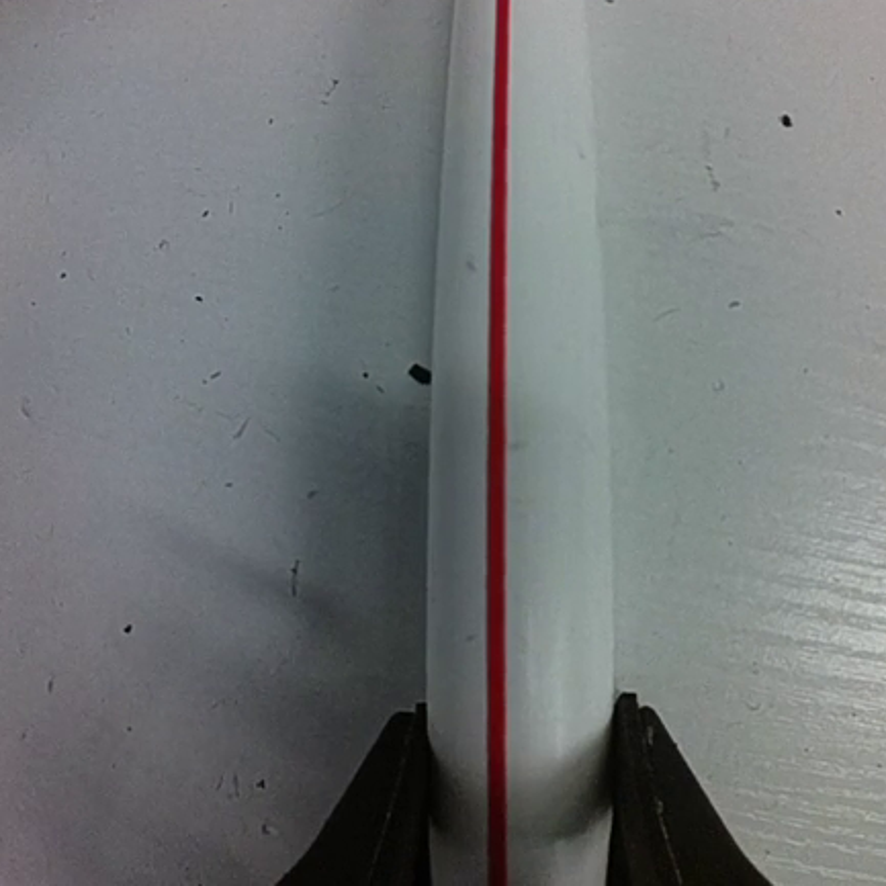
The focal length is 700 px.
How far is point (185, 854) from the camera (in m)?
0.102
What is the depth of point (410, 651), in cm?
10.6
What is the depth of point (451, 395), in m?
0.105
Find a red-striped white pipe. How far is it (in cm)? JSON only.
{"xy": [518, 635], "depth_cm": 8.9}
